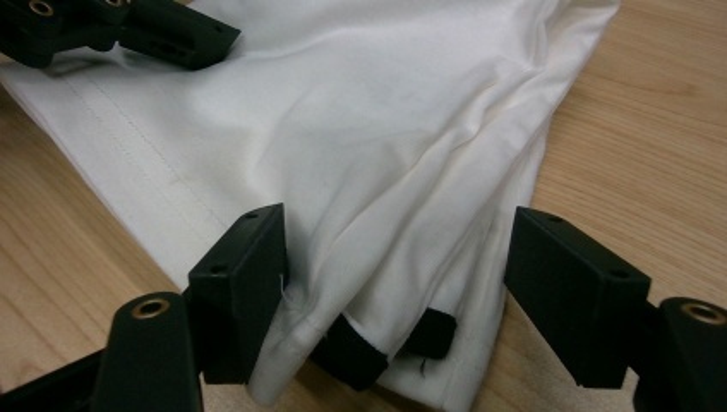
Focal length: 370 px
Q: the depth at the cloth located at <369, 155> (centimeters)? Roughly is fine. Return JSON.
A: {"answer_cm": 9}
Q: the depth at the point at <506, 67> (centimeters)? Roughly is fine. Return JSON.
A: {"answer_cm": 12}
Q: the depth at the point at <402, 179> (centimeters)? Roughly is fine. Return JSON.
A: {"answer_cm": 9}
Q: the depth at the point at <357, 198> (centimeters)? Roughly is fine. Return JSON.
A: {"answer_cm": 9}
Q: the depth at the point at <59, 294> (centimeters)? Roughly is fine. Return JSON.
A: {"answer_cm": 11}
Q: the depth at the point at <266, 201> (centimeters)? Roughly is fine. Return JSON.
A: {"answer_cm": 10}
Q: What depth does the camera see the point at <42, 347> at (centimeters)? Roughly is fine. Return JSON.
A: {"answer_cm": 11}
Q: Depth reading at the point at <621, 380> (centimeters)? Roughly is fine. Return JSON.
A: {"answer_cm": 7}
